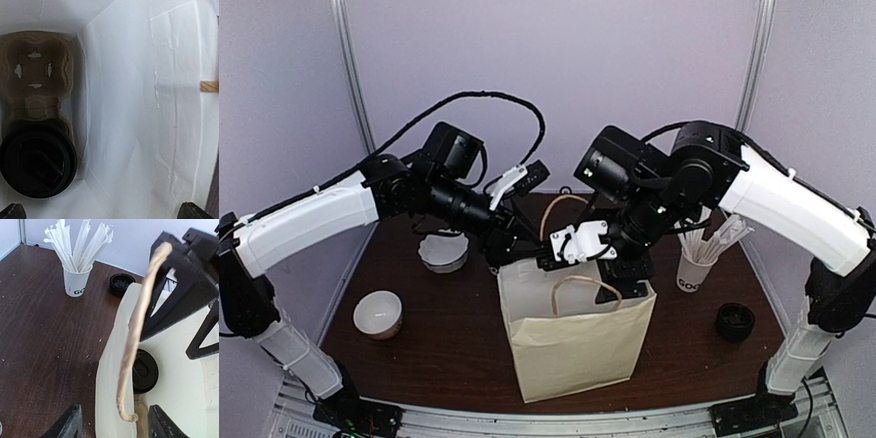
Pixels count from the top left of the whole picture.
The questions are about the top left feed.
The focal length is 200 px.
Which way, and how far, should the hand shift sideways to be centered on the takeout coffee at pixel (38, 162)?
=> 6.6 centimetres to the left
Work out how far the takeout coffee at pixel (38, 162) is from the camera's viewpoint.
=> 20.1 centimetres
